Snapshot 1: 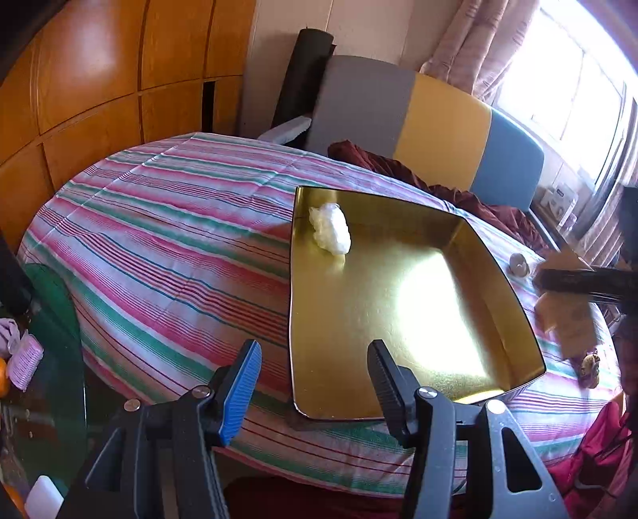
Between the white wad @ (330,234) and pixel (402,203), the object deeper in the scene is pixel (402,203).
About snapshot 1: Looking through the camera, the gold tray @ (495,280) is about 26 cm away.
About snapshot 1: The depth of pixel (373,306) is 25 cm.
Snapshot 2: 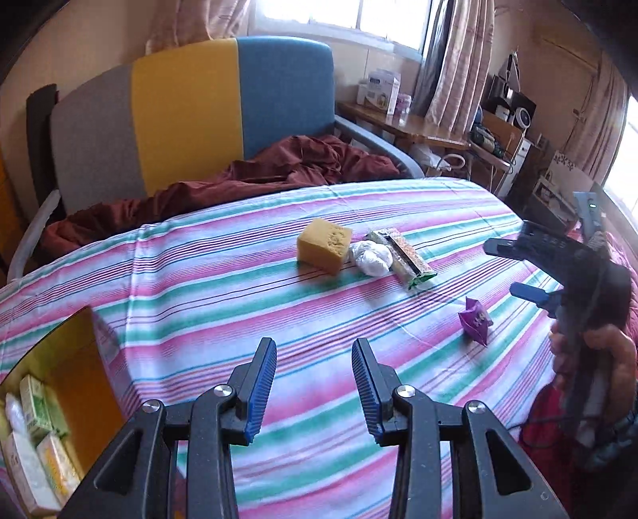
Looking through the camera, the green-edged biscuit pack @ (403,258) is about 30 cm away.
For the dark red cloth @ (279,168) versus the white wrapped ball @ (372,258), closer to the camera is the white wrapped ball.
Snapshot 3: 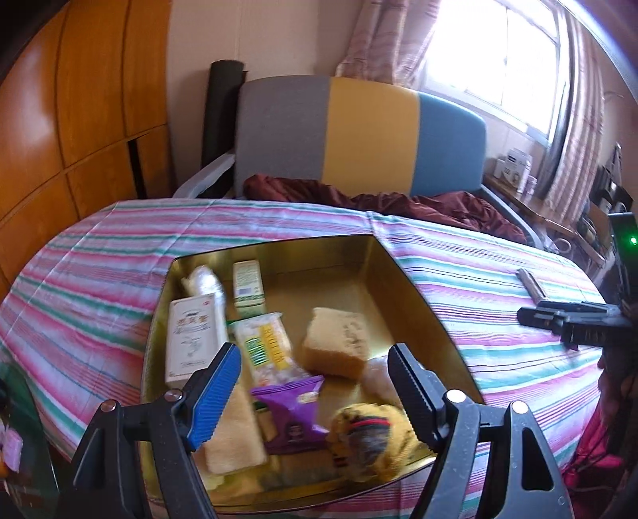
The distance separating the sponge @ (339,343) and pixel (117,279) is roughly 36 cm.
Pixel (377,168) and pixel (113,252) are 93 cm apart.
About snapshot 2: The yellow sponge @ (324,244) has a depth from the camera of 28 cm.
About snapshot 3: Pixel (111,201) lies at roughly 70 cm from the camera.
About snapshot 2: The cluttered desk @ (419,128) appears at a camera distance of 88 cm.
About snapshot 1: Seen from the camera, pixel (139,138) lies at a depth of 57 cm.
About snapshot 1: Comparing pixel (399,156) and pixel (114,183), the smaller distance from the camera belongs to pixel (114,183).
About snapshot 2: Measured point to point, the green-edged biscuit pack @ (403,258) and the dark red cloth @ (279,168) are 34 cm apart.
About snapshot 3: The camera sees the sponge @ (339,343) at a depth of 21 cm.
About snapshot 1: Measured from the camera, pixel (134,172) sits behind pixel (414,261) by 7 cm.
